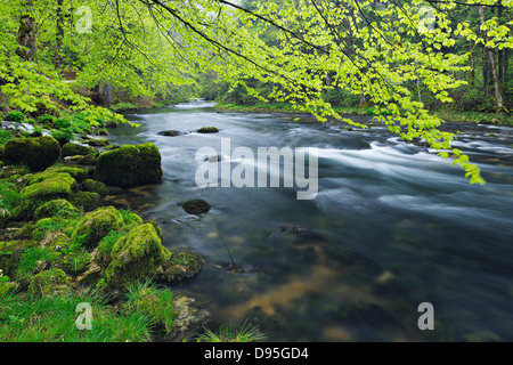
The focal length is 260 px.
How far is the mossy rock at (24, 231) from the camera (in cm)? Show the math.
Edges: (13, 238), (34, 224)
Physical span: about 43.3 cm
Apparent span = sqrt((34 - 13)^2 + (238 - 224)^2) = 25 px
Depth = focal length * physical span / apparent span = 260 * 43.3 / 25 = 450.3 cm
